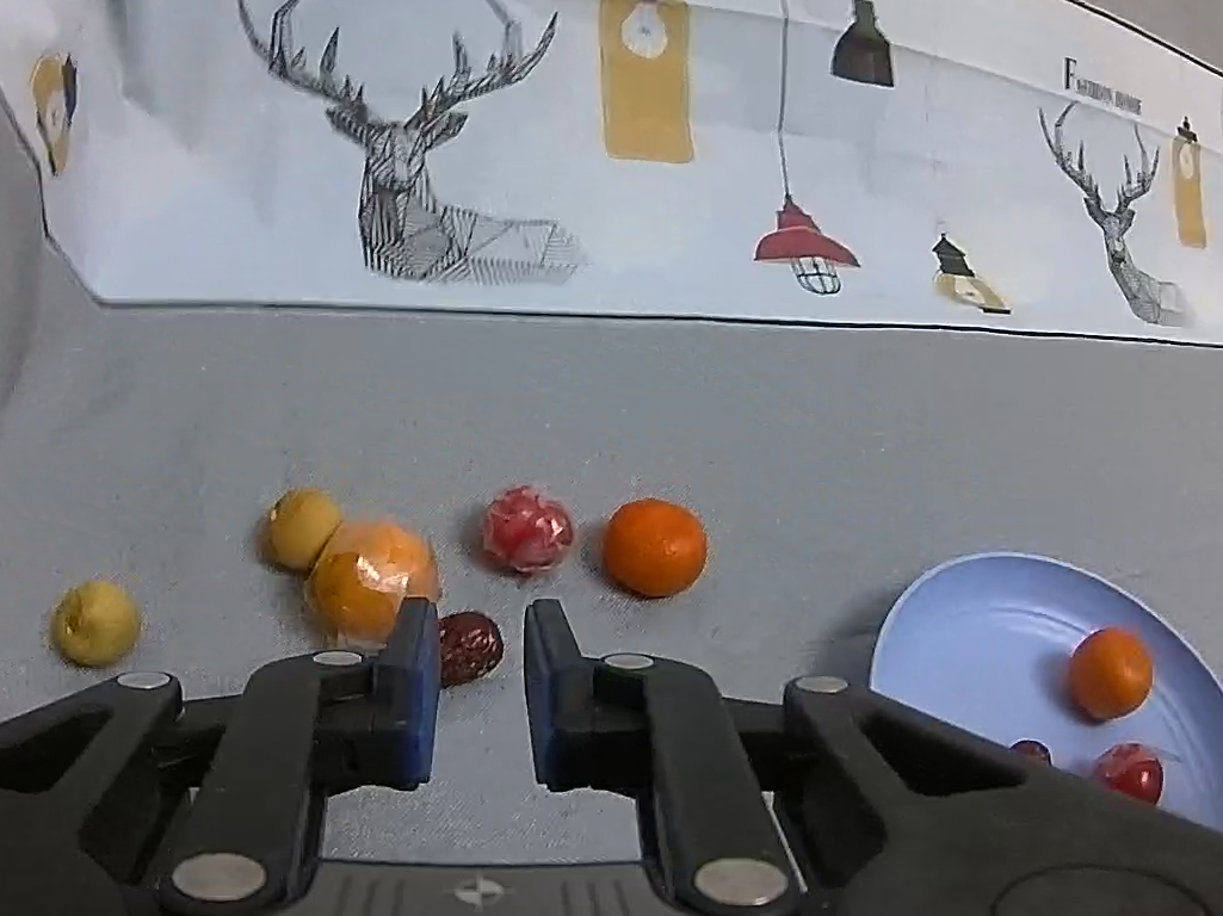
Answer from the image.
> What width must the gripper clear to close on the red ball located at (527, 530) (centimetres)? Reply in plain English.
The red ball located at (527, 530) measures 3.2 centimetres across.
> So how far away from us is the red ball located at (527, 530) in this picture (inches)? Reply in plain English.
The distance from the camera to the red ball located at (527, 530) is 11.9 inches.
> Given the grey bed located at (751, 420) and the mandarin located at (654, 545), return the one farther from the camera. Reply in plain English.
Between the grey bed located at (751, 420) and the mandarin located at (654, 545), the object deeper in the scene is the grey bed.
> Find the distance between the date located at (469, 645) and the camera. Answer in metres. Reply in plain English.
The z-distance from the camera to the date located at (469, 645) is 0.266 metres.
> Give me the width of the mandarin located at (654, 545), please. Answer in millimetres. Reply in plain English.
The span of the mandarin located at (654, 545) from edge to edge is 39 millimetres.
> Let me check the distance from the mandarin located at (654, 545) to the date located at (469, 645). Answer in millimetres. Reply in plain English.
In the real scene, the mandarin located at (654, 545) and the date located at (469, 645) are separated by 81 millimetres, point to point.
